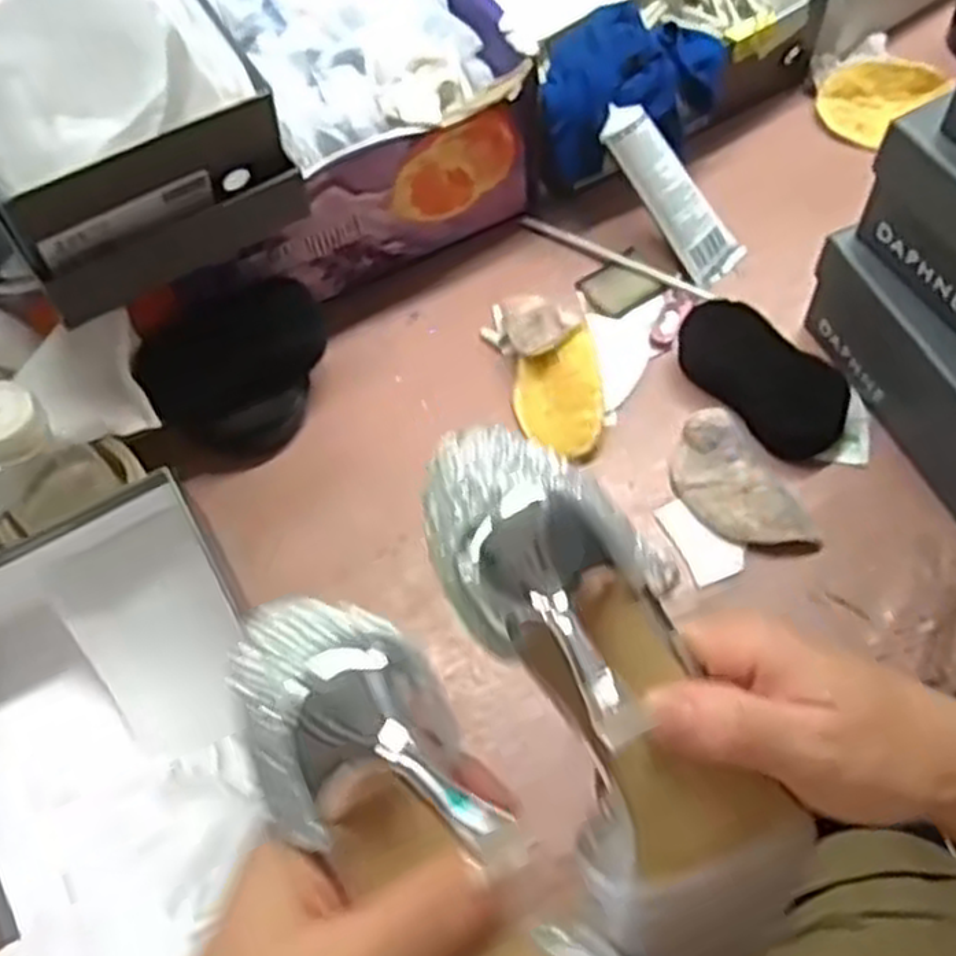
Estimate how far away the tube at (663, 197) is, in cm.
72.7
